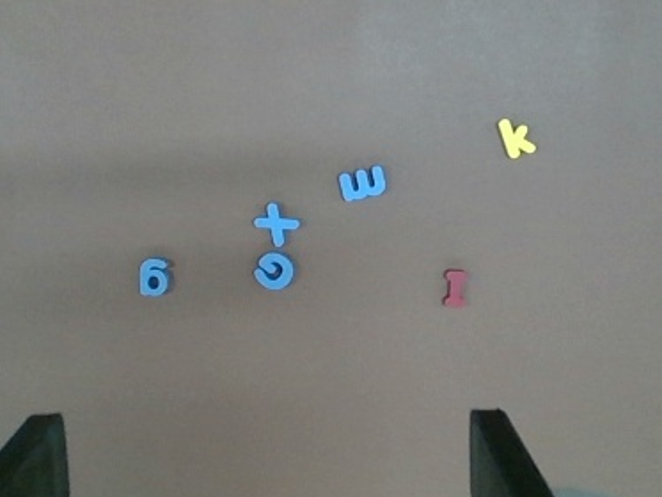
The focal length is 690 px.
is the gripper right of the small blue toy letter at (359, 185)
no
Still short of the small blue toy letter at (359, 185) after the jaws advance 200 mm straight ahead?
yes
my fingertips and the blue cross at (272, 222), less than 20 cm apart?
no
